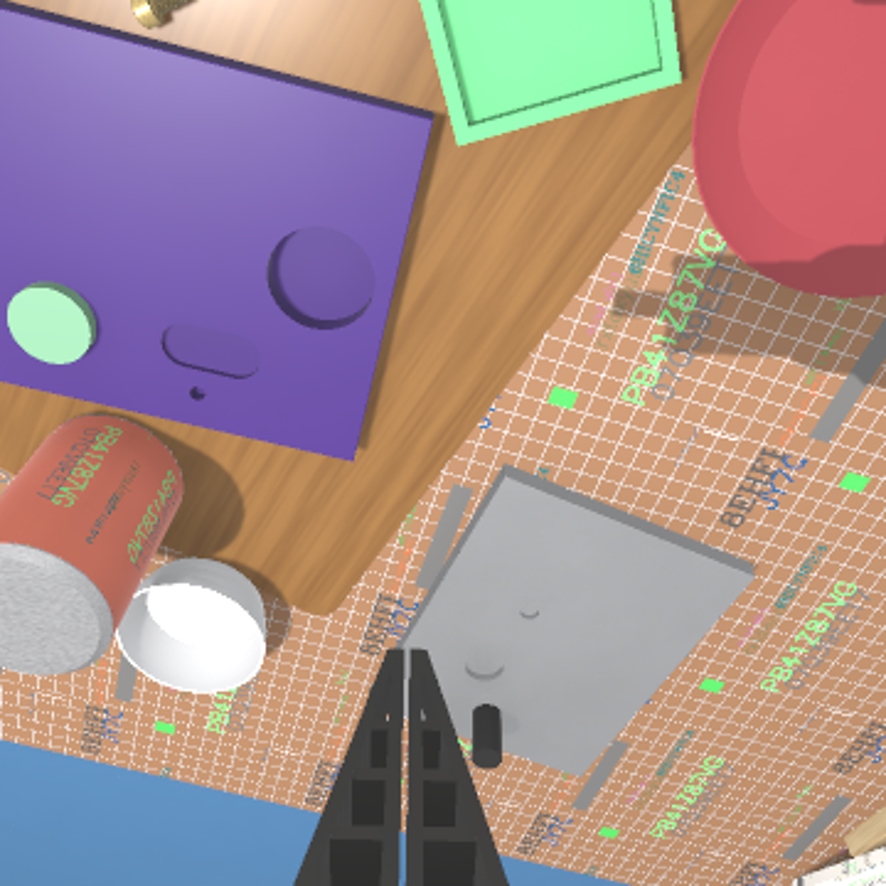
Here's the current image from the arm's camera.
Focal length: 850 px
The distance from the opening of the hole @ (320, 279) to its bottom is 11mm.
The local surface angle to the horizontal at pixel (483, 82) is 0 deg.
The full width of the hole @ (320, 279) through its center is 47mm.
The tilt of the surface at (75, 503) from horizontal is 90 deg.
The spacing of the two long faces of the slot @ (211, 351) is 22mm.
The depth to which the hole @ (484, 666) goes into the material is 5mm.
